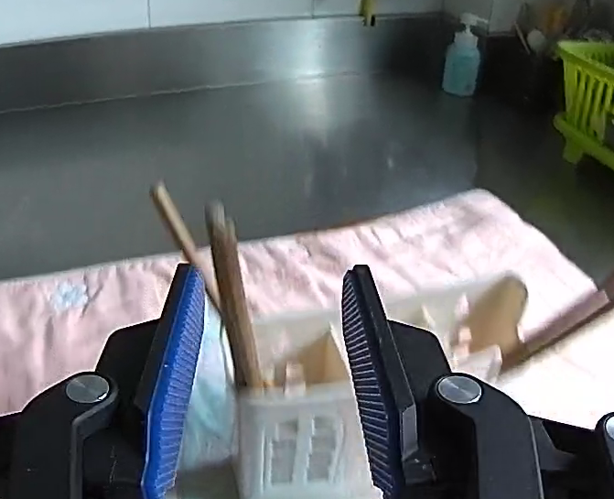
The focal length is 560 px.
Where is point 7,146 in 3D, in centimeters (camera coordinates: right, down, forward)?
(-46.8, -14.6, 78.6)

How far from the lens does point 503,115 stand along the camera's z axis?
100.5cm

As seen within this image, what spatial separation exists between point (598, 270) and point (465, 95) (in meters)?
0.57

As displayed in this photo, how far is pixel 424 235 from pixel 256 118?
16.15 inches

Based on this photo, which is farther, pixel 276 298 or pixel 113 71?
pixel 113 71

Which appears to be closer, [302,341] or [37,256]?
[302,341]

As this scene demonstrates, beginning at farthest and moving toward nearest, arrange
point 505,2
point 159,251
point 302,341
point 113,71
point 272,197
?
point 505,2, point 113,71, point 272,197, point 159,251, point 302,341

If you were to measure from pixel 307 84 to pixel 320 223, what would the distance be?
49.1cm

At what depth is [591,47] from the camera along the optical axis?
32.64 inches

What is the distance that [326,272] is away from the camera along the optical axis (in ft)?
1.91

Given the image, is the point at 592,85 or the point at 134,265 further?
the point at 592,85

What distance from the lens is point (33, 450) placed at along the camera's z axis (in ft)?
0.23

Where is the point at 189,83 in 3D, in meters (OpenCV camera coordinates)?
(-0.222, -0.310, 1.019)

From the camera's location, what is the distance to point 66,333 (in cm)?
48.1

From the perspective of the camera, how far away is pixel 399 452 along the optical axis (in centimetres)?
8.0

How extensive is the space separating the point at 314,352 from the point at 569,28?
1032mm

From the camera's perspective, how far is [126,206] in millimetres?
678

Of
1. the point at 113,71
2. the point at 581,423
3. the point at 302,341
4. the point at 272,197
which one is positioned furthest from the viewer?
the point at 113,71

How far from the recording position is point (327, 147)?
0.85m

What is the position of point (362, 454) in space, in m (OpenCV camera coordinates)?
(0.034, 0.126, 0.328)

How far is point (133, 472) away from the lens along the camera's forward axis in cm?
7.4

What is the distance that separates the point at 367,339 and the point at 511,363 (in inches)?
10.88
